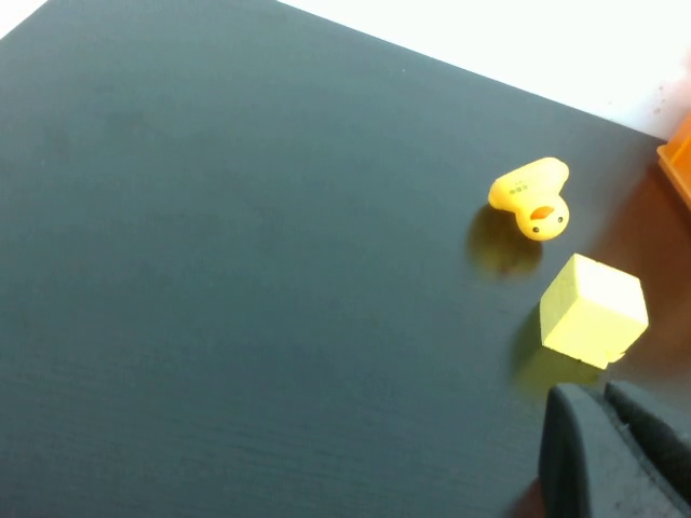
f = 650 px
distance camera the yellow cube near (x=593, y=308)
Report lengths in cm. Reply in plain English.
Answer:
In this image, the depth of the yellow cube near (x=593, y=308) is roughly 31.7 centimetres.
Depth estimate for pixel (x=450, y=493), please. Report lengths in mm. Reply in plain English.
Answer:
The z-distance from the camera to pixel (x=450, y=493) is 254 millimetres.
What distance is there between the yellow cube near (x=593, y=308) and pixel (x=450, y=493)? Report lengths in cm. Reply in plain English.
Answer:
The segment joining the yellow cube near (x=593, y=308) and pixel (x=450, y=493) has a length of 12.2 centimetres.
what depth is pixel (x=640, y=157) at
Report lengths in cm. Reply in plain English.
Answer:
Pixel (x=640, y=157) has a depth from the camera of 57.2 centimetres.
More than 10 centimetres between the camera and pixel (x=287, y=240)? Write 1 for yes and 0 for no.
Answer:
1
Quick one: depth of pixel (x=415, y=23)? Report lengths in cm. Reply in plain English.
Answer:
Relative to the camera, pixel (x=415, y=23) sits at a depth of 57.4 centimetres.
